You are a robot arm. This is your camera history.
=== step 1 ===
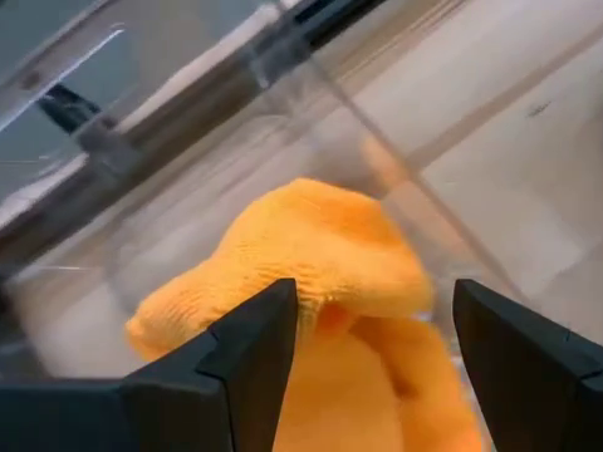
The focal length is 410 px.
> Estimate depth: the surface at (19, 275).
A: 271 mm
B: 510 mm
A: 271 mm
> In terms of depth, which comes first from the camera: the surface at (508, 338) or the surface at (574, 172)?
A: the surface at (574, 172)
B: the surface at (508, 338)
B: the surface at (508, 338)
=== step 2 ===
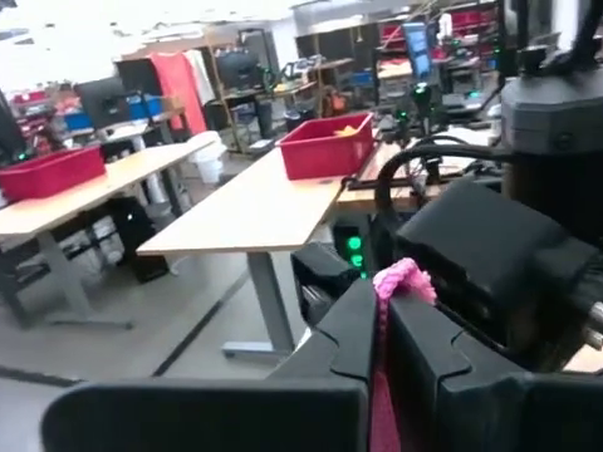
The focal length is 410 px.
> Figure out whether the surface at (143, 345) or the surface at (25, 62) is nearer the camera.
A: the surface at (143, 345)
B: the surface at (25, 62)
A: the surface at (143, 345)
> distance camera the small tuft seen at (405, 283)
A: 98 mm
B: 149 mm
A: 98 mm
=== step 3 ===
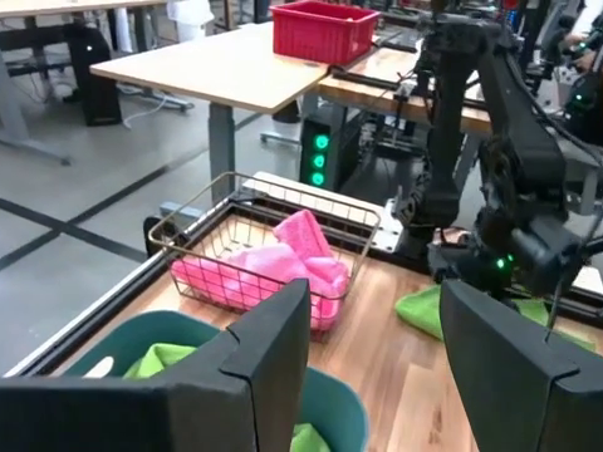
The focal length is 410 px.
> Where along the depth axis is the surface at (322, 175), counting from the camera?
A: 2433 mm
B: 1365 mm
A: 2433 mm
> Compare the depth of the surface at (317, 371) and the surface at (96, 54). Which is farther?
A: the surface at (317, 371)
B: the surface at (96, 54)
B: the surface at (96, 54)
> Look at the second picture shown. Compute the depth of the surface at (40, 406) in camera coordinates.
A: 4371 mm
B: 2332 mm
B: 2332 mm
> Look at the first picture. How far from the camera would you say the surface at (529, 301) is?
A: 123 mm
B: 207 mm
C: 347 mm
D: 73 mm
B: 207 mm
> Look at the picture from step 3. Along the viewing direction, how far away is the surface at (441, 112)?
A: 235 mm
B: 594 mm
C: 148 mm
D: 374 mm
B: 594 mm
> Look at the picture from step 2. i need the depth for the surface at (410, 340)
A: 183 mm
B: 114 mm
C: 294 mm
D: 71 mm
D: 71 mm
